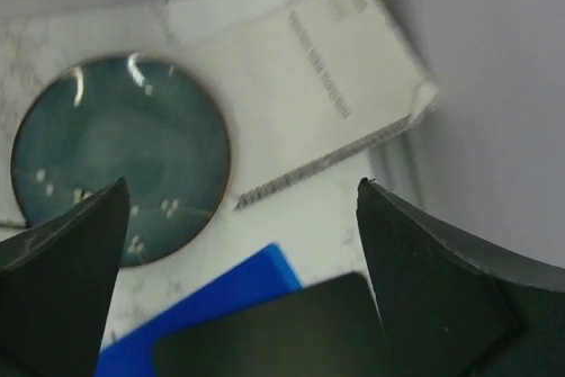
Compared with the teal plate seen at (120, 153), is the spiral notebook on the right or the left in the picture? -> Right
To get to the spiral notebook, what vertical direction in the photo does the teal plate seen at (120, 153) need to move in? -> Up
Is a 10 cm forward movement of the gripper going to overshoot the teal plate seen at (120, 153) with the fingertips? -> No
